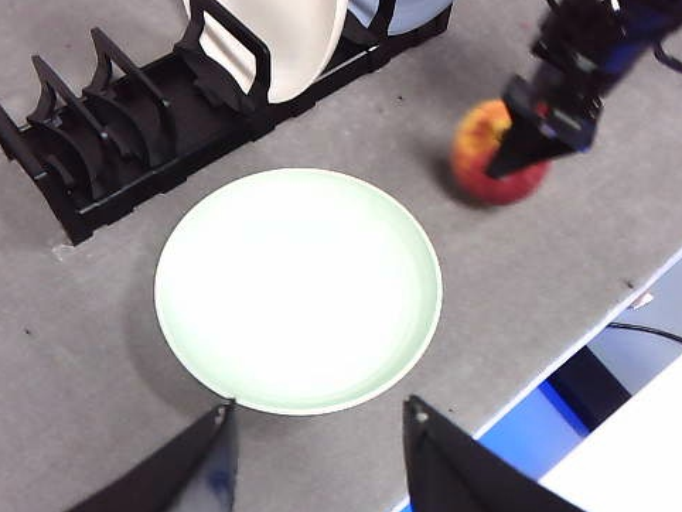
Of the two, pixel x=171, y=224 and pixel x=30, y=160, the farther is pixel x=171, y=224.
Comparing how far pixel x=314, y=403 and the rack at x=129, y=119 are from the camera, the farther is the rack at x=129, y=119.
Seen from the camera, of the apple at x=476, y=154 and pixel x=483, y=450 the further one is the apple at x=476, y=154.
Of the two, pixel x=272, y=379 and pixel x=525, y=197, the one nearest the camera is pixel x=272, y=379.
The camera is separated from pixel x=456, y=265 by 49.5 centimeters.
